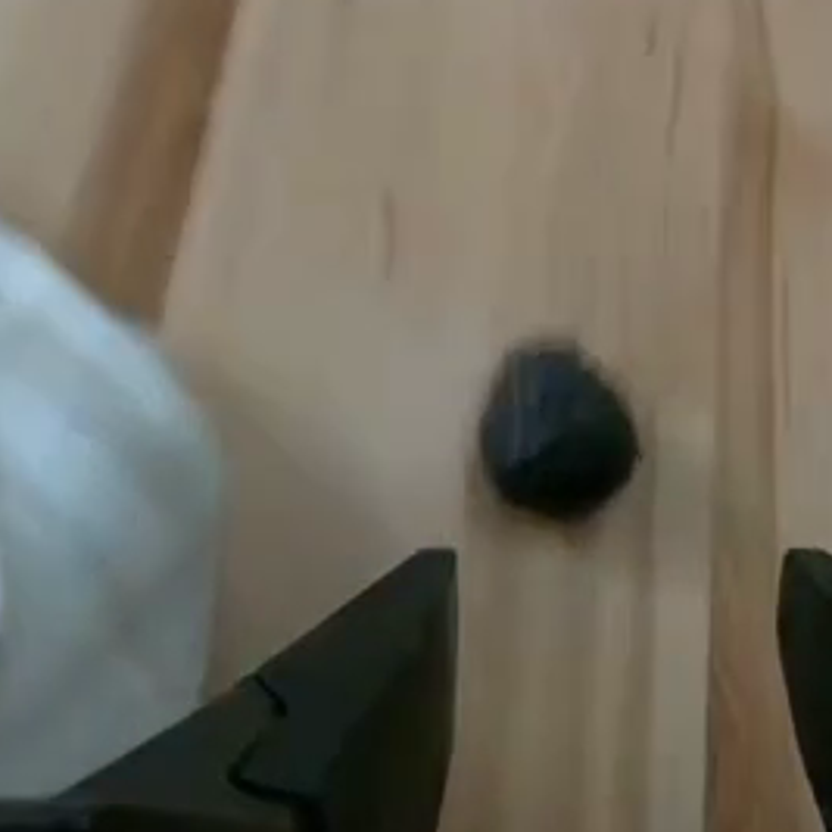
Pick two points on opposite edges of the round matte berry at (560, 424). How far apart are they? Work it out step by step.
Actual size ≈ 2.3 cm
Endpoints: (494, 491), (607, 379)
Size in pixels = sqrt((607 - 494)^2 + (491 - 379)^2) = 159 px
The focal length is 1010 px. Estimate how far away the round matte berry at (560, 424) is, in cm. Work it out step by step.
Distance = focal length * actual size / size in pixels = 1010 * 2.3 / 159 = 14.6 cm
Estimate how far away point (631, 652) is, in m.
0.153
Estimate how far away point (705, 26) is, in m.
0.197
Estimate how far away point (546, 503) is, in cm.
15.0
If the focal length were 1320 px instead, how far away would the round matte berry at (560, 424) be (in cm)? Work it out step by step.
Distance = focal length * actual size / size in pixels = 1320 * 2.3 / 159 = 19.1 cm
